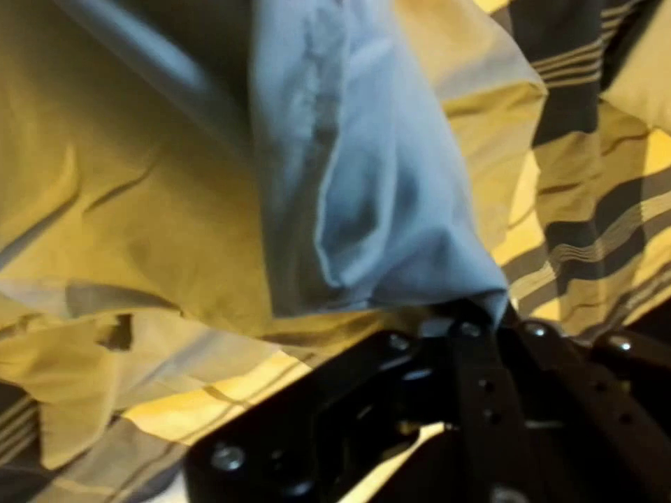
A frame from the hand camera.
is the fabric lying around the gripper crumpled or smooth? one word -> Crumpled
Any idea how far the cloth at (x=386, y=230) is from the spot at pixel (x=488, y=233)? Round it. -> 42 cm
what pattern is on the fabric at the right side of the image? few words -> Dark stripes with thin light lines
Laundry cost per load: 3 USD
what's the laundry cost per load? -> 3 USD
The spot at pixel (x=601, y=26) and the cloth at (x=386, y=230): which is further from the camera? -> the spot at pixel (x=601, y=26)
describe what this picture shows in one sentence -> A black gripper with metal screws holds a bluish-grey piece of fabric above a pile of rumpled yellowish and striped cloth.
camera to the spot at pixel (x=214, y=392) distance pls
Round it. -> 49 cm
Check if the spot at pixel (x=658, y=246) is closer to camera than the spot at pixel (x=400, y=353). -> no
